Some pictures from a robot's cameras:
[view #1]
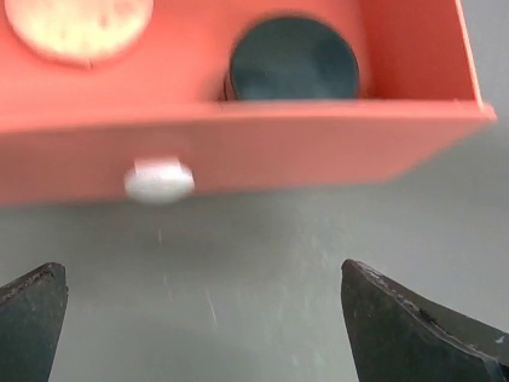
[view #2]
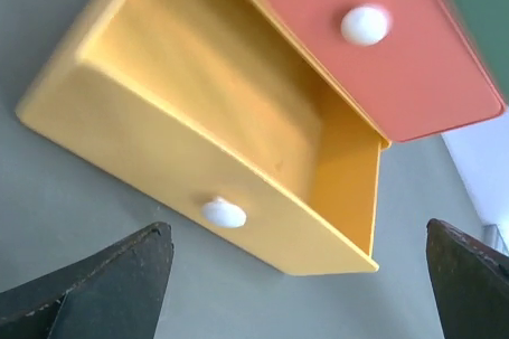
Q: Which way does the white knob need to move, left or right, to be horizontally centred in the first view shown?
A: right
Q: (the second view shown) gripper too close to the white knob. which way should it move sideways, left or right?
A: left
